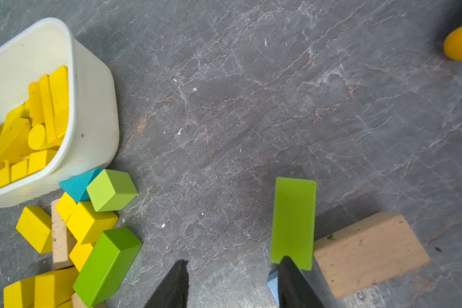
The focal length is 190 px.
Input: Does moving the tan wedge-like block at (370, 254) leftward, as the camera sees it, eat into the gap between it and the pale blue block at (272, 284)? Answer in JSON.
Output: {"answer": "yes"}
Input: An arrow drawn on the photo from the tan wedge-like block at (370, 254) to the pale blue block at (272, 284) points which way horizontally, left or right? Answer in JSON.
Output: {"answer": "left"}
